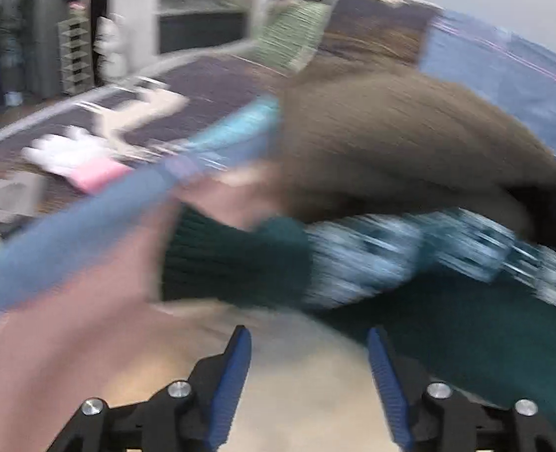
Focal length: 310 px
What's the depth to the cream sheet at pixel x=308, y=435?
a: 12.8 centimetres
b: 6.2 centimetres
a
How far do you reckon the brown fleece at pixel x=397, y=137 is from the cream sheet at pixel x=308, y=435?
a: 38.5 centimetres
b: 74.7 centimetres
c: 19.9 centimetres
c
Pixel x=132, y=30 or pixel x=347, y=59, farther from camera?
a: pixel x=132, y=30
b: pixel x=347, y=59
a
Does pixel x=551, y=120 appear closer to the camera than the brown fleece at pixel x=397, y=137 in this picture?
a: Yes
b: No
b
what's the real distance pixel x=551, y=120 to pixel x=334, y=90
a: 285.6 centimetres
b: 86.3 centimetres
c: 157.0 centimetres
b
I need to know which of pixel x=348, y=45 and pixel x=493, y=430 is farther from the camera.
a: pixel x=493, y=430
b: pixel x=348, y=45
b
